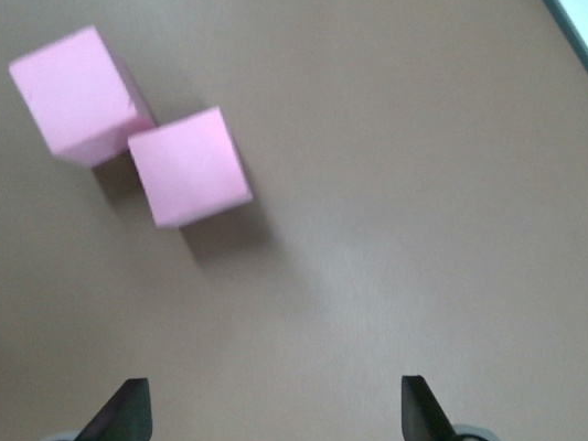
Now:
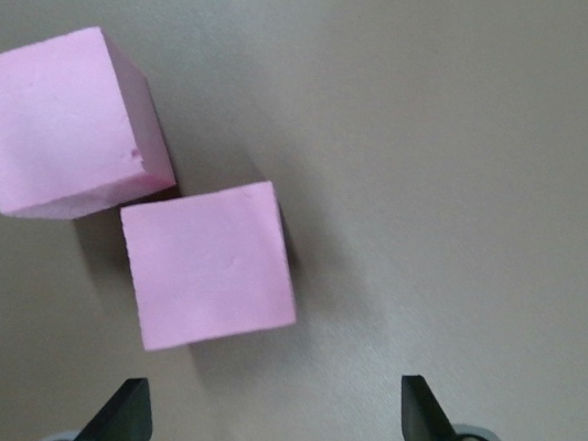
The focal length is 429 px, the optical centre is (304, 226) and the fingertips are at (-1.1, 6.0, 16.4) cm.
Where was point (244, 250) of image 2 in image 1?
[208, 153]
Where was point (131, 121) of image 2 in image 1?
[124, 83]
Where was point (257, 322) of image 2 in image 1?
[224, 197]
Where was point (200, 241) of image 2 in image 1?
[180, 151]
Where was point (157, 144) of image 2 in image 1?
[141, 102]
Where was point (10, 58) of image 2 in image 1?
[41, 53]
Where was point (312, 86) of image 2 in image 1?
[241, 50]
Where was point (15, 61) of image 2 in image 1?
[44, 54]
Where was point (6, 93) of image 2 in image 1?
[42, 76]
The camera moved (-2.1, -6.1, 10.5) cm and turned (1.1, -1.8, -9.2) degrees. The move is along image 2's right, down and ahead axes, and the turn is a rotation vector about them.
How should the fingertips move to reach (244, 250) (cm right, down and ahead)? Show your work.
In image 1: (208, 153)
Lens distortion: small
Without the rotation = (208, 153) rotated by (-1.1, 1.8, 9.2) degrees = (234, 149)
Disparity in y = 149 − 250 = -101 px
Pixels from centre = 149 − 226 = -77 px
Depth = (focal length × move down − pixels from centre × move ahead) ÷ disparity = (429 × (-6.1) − (-77) × 10.5) ÷ (-101) = (-2616.9 − (-808.5)) ÷ (-101) = -1808.4 ÷ (-101) = 17.9 cm
Right of the camera = (x − centre x) × depth ÷ focal length = (244 − 304) × 17.9 ÷ 429 = -2.5 cm
Down from the camera = (y − centre y) × depth ÷ focal length = (250 − 226) × 17.9 ÷ 429 = 1.0 cm
Offset = (right, down, depth) − fingertips = (-2.5, 1.0, 17.9) − (-1.1, 6.0, 16.4) = (-1.4, -5.0, 1.5) cm
Would the fingertips close on that exact spot? no
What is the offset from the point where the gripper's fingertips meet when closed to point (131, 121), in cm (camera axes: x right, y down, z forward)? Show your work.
In image 1: (124, 83)
Lens distortion: small
Without the rotation = (124, 83) rotated by (-1.1, 1.8, 9.2) degrees = (165, 68)
Disparity in y = 68 − 121 = -53 px
Pixels from centre = 68 − 226 = -158 px
Depth = (focal length × move down − pixels from centre × move ahead) ÷ disparity = (429 × (-6.1) − (-158) × 10.5) ÷ (-53) = (-2616.9 − (-1659)) ÷ (-53) = -957.9 ÷ (-53) = 18.1 cm
Right of the camera = (x − centre x) × depth ÷ focal length = (131 − 304) × 18.1 ÷ 429 = -7.3 cm
Down from the camera = (y − centre y) × depth ÷ focal length = (121 − 226) × 18.1 ÷ 429 = -4.4 cm
Offset = (right, down, depth) − fingertips = (-7.3, -4.4, 18.1) − (-1.1, 6.0, 16.4) = (-6.2, -10.4, 1.7) cm
Would the fingertips close on that exact spot? no
